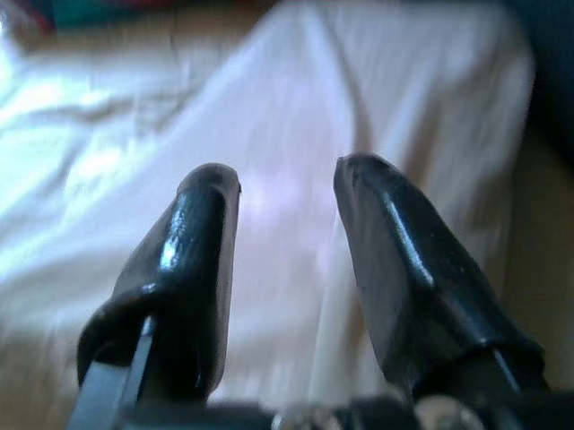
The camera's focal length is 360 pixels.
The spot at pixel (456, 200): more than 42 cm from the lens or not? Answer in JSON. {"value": false}
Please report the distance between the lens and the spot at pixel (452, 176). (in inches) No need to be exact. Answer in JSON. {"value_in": 10}
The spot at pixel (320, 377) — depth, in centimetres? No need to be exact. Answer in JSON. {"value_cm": 17}
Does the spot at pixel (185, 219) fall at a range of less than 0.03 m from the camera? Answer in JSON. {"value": false}
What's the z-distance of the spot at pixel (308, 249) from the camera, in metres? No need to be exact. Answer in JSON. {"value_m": 0.22}
